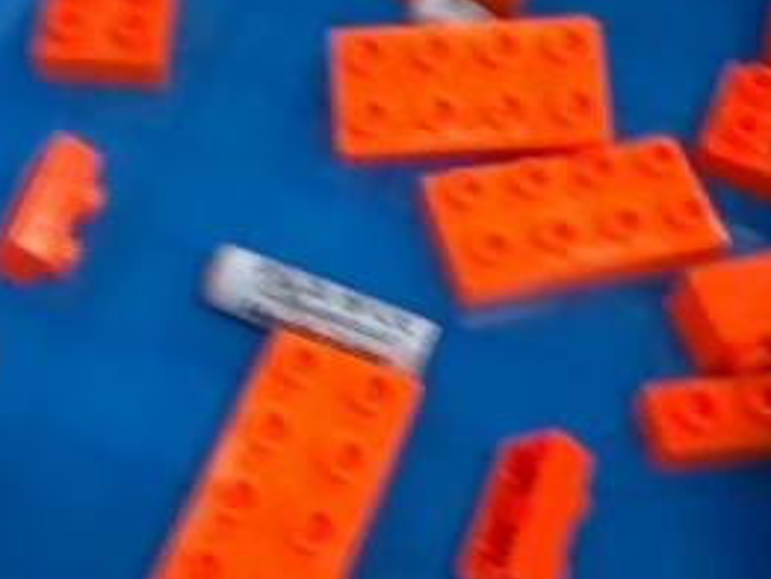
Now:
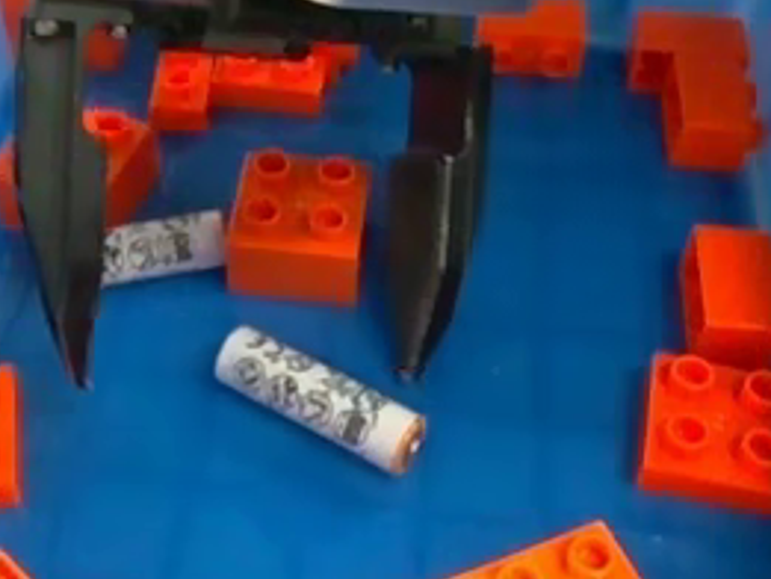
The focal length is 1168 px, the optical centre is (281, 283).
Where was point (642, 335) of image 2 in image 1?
[726, 52]
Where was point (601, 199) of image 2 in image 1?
out of view
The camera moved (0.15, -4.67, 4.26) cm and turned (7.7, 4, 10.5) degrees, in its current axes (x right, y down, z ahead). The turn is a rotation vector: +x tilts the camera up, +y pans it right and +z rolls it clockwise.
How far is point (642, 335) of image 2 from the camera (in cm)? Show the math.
Match in image 1: (726, 52)
Lens distortion: small
With the camera's turn undone = (726, 52) rotated by (-7.7, -4, -10.5) degrees = (594, 148)
Disparity in y = 148 - 335 = -187 px
Pixels from centre = 148 - 283 = -135 px
Depth = (focal length * move down - pixels from centre * move ahead) / disparity = (1168 * (-4.67) - (-135) * 4.26) / (-187) = (-5454.56 - (-575.1)) / (-187) = -4879.46 / (-187) = 26.1 cm
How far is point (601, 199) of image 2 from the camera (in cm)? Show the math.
Match in image 1: out of view, so can't triangulate
Depth by eye ≈ 28.4 cm
